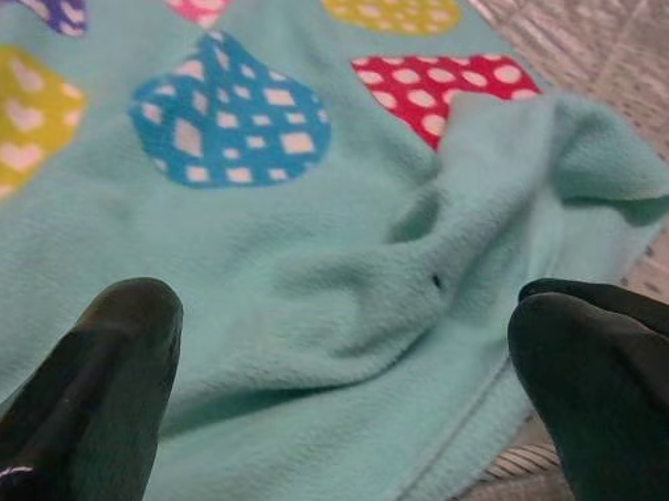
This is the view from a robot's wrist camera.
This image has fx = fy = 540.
Point (297, 271) lies at roughly 9.1 inches from the camera.
As the crow flies, point (297, 271) to point (51, 81) is 7.6 inches.
Between point (436, 62) and point (563, 265), the one closer to the camera is point (563, 265).
The distance from point (563, 265) to point (649, 428) is 8.4 inches.
